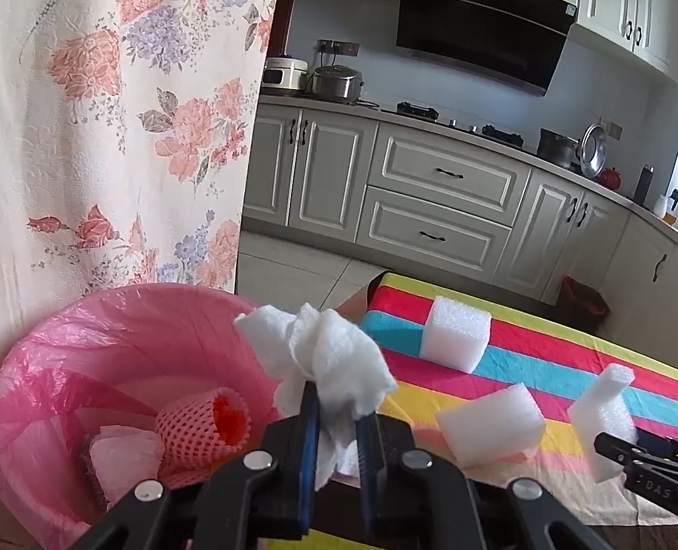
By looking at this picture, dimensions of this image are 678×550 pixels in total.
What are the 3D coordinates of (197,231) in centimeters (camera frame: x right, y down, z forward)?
(-20.4, -6.6, 48.8)

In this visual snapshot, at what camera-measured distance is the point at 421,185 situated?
1629 millimetres

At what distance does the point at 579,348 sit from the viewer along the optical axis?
443 mm

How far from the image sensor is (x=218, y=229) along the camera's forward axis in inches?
21.47

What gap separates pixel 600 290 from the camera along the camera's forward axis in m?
1.504

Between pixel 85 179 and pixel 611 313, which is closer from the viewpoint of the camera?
pixel 85 179

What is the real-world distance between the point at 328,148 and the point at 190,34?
1395 mm

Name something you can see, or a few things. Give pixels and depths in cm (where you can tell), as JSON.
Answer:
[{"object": "crumpled white tissue", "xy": [322, 352], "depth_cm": 11.6}, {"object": "pink-lined trash bin", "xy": [50, 363], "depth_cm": 22.4}, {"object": "floral curtain", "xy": [50, 127]}, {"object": "red foam fruit net", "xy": [201, 424]}]

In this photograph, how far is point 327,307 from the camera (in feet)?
4.984

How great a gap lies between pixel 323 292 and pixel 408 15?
5.170ft

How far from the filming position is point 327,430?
111 mm

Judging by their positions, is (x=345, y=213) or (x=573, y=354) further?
(x=345, y=213)

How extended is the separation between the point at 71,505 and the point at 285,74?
6.473 feet

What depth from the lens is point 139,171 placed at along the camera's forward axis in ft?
1.140

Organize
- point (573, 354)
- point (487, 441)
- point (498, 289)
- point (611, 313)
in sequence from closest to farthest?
point (487, 441) → point (573, 354) → point (611, 313) → point (498, 289)

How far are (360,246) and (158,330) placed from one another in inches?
62.35

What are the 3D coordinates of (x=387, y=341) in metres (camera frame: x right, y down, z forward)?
(0.056, 0.075, 0.399)

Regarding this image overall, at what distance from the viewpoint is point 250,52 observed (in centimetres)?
46.3
